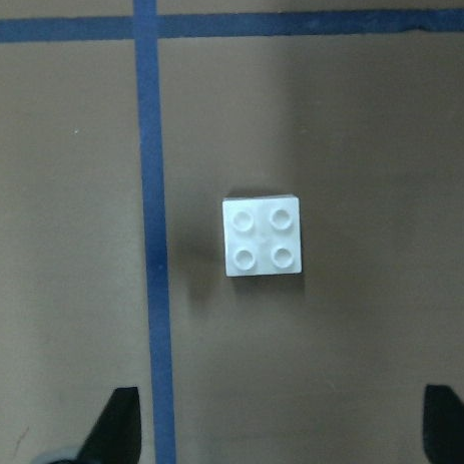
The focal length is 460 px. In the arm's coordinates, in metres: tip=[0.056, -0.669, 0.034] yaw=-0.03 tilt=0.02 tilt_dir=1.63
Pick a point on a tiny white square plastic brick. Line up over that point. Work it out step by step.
Tiny white square plastic brick: at (262, 228)
Going straight down, the gripper lands at: (277, 350)
Error right in the picture ~ -0.006 m
Error up in the picture ~ 0.054 m
Picture right, in the arm's axes = (cos(yaw), sin(yaw)) = (cos(-0.03), sin(-0.03)) = (1.000, -0.030)
Picture up, in the arm's axes = (-sin(yaw), cos(yaw)) = (0.030, 1.000)
Move = error right * picture right + error up * picture up = -0.006 * (1.000, -0.030) + 0.054 * (0.030, 1.000) = (-0.004, 0.054) m
New position = tip + move = (0.056, -0.669) + (-0.004, 0.054) = (0.052, -0.615) m
Distance to move = sqrt((-0.004)**2 + 0.054**2) = 0.054 m
Lined up already (within 0.02 m)? 0.054 >= 0.02, so no
